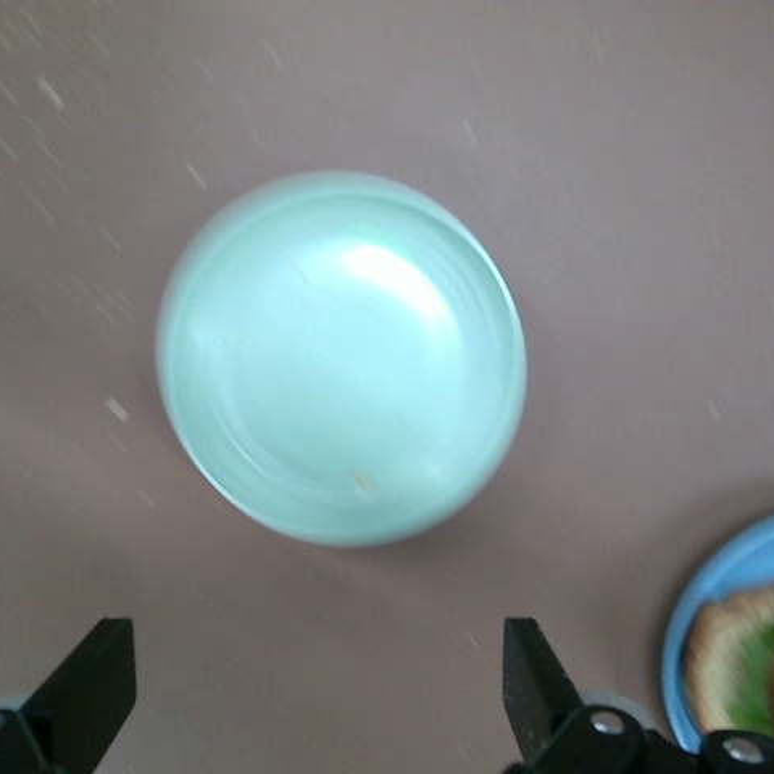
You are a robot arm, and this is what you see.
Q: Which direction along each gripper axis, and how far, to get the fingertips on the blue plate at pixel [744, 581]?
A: right: 0.234 m, down: 0.064 m and forward: 0.192 m
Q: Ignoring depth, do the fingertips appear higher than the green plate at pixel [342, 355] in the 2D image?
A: no
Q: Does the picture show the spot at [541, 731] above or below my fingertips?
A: below
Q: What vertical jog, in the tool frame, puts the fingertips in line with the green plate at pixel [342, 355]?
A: up: 0.067 m
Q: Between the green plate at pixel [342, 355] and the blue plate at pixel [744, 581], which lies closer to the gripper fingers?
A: the green plate
